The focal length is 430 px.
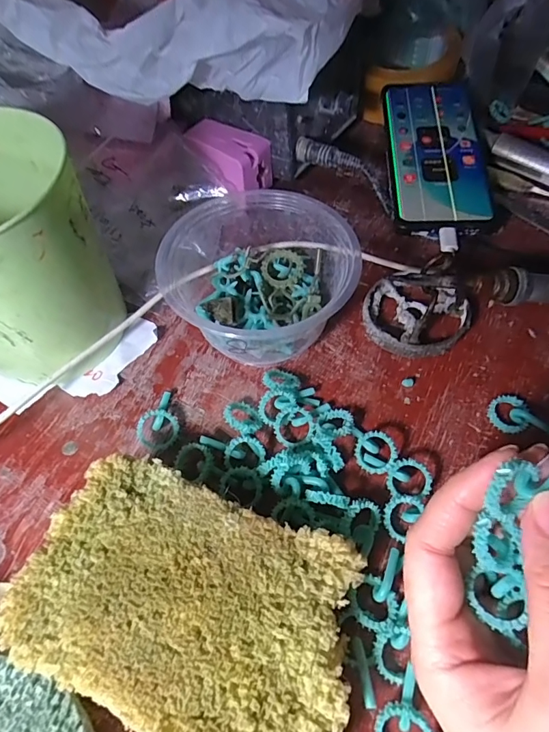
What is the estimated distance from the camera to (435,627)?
14.9 centimetres

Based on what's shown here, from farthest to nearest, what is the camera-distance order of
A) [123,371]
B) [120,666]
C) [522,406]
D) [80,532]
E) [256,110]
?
[256,110] > [123,371] > [522,406] > [80,532] > [120,666]

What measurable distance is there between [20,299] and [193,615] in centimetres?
16.6

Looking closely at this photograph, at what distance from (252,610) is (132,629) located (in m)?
0.047

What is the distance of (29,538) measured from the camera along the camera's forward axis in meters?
0.229

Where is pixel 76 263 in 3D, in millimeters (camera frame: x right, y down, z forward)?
(-105, -54, 229)

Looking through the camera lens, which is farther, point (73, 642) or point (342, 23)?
point (342, 23)

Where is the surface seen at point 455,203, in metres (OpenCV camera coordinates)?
(0.137, -0.124, 0.329)

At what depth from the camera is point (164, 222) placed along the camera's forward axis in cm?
33.9

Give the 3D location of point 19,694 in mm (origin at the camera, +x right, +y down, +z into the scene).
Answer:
(-103, 132, 174)

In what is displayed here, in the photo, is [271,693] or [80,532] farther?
[80,532]

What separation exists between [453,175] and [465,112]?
7.7 cm

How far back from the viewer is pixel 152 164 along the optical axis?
0.347m

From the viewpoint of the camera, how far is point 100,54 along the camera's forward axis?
10.35 inches

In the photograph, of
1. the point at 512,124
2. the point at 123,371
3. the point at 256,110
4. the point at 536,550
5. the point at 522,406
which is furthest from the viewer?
the point at 512,124

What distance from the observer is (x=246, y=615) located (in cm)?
17.1

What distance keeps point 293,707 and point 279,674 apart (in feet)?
0.039

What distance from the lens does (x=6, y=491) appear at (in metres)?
0.244

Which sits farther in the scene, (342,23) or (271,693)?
(342,23)

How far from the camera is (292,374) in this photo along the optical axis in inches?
10.70

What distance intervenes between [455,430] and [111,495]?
19.0 centimetres

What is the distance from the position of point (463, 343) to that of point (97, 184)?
0.301 metres

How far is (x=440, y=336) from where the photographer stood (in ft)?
0.945
